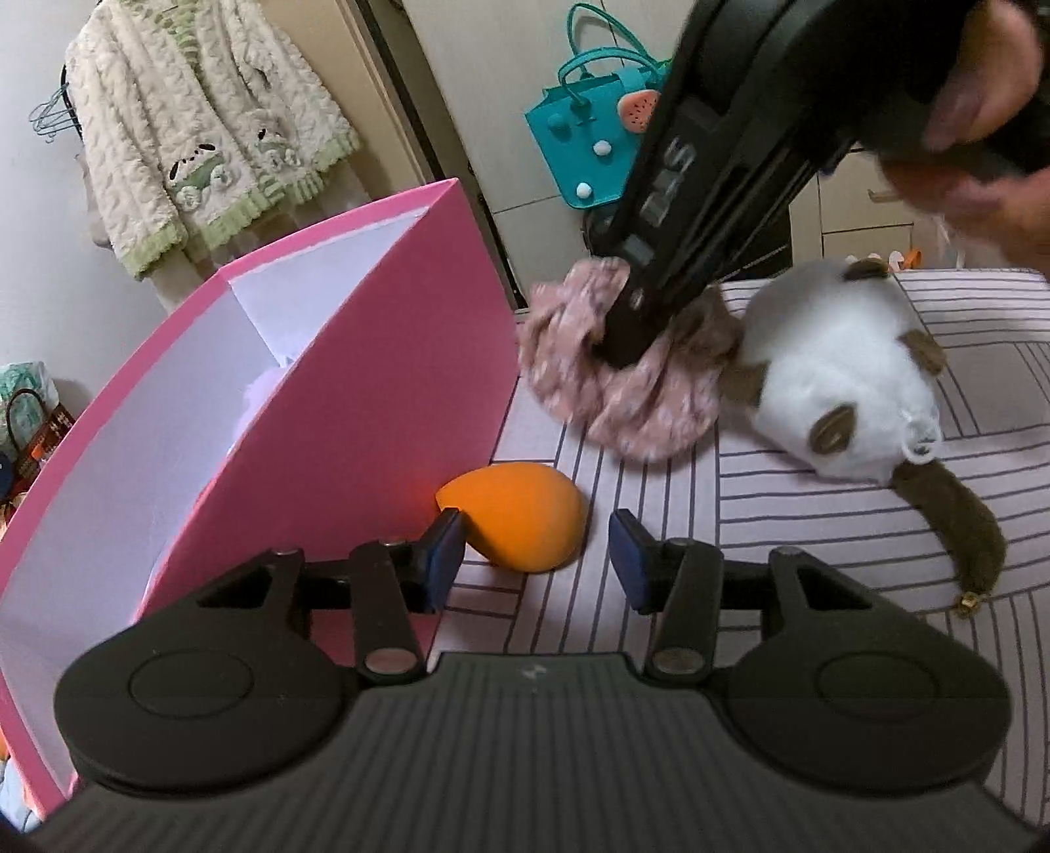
The width across the orange egg-shaped sponge @ (526, 514) works out to 4.1 cm.
Comparing the white plush toy @ (833, 371) and the teal bag @ (577, 117), the more distant object is the teal bag.
